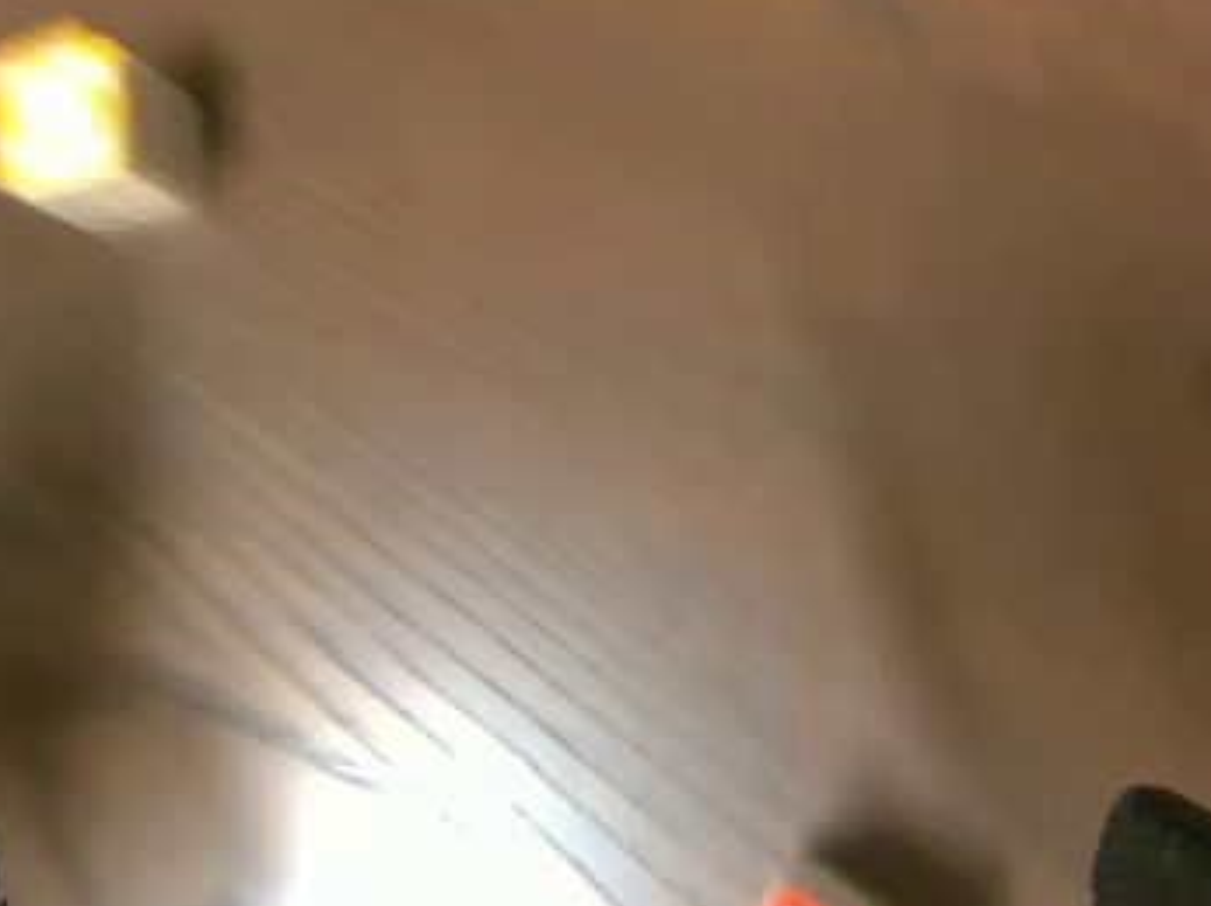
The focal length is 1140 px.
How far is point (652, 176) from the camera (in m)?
0.225
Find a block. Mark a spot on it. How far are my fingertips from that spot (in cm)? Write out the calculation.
Where the fingertips would meet: at (526, 884), depth ≈ 9.5 cm
Block: at (85, 124), depth ≈ 23.1 cm
Forward = object depth - fingertip depth = 23.1 - 9.5 = 13.6 cm
Right of the fingertips ≈ -9.0 cm
Down from the fingertips ≈ -10.5 cm
Straight-line distance = √(forward² + right² + down²) = √(13.6² + (-9.0)² + (-10.5)²) = 19.4 cm
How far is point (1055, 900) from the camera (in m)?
0.192
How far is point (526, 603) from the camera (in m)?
0.225
